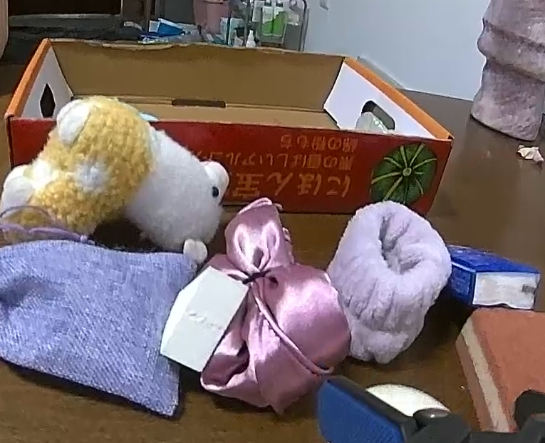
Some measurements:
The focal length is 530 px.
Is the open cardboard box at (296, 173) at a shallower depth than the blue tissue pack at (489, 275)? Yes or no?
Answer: no
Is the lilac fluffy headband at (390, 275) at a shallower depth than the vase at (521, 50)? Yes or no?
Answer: yes
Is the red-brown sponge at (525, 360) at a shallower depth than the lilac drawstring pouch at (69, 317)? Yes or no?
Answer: no
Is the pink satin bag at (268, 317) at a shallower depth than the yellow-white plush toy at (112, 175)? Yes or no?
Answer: yes
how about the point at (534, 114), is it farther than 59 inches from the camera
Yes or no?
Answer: no
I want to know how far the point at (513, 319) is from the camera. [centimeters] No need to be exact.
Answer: 28
